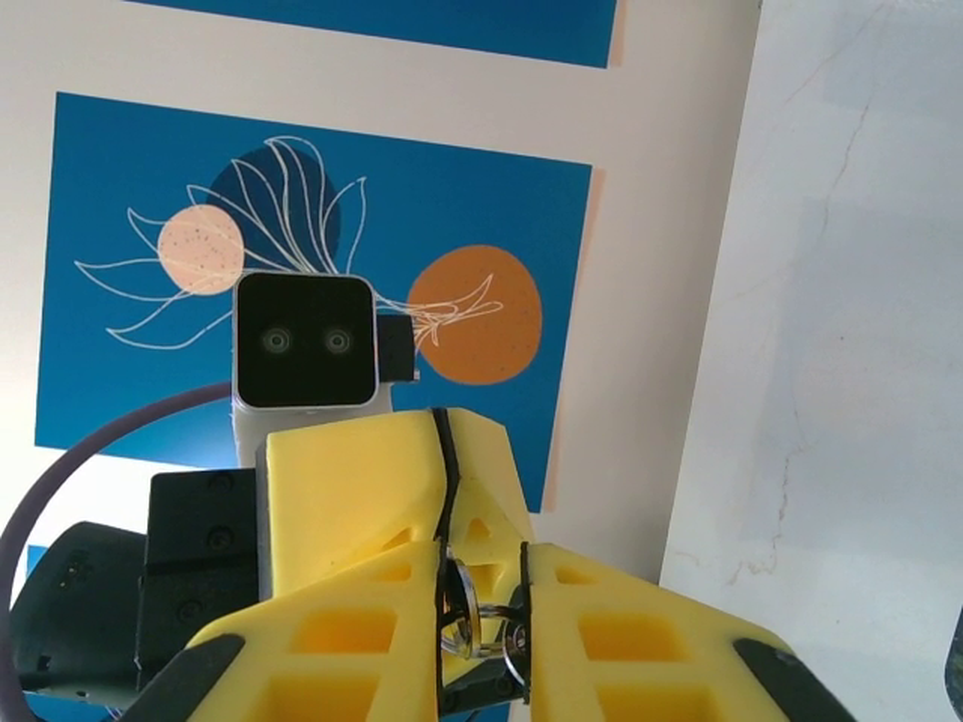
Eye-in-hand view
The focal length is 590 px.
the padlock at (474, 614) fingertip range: 1.2 centimeters.
